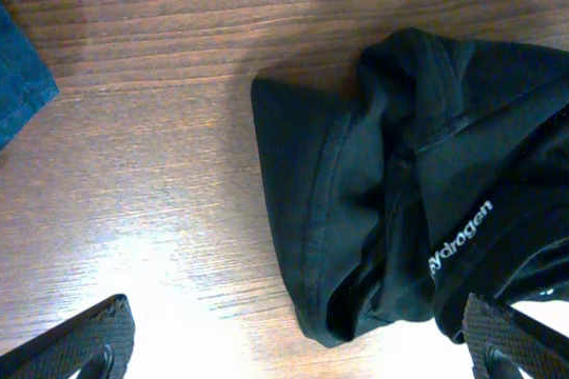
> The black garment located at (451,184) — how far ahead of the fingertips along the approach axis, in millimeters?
84 millimeters.
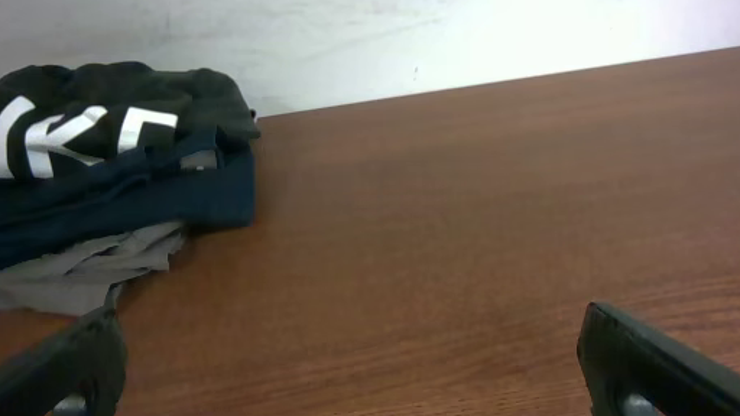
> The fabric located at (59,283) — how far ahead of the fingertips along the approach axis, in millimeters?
194 millimeters.
